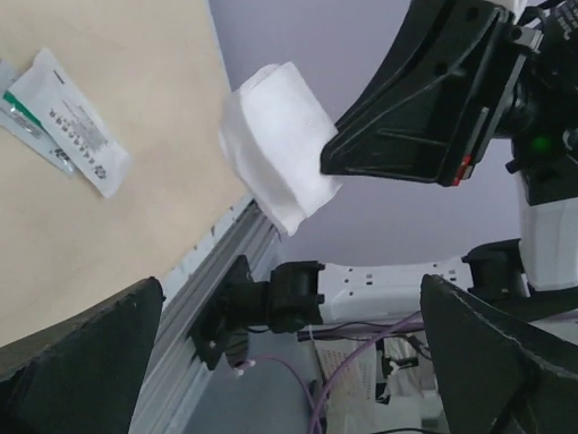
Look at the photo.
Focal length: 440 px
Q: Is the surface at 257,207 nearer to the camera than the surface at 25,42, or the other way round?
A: surface at 25,42
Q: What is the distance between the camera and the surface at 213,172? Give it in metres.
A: 0.662
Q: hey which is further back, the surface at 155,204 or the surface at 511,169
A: surface at 155,204
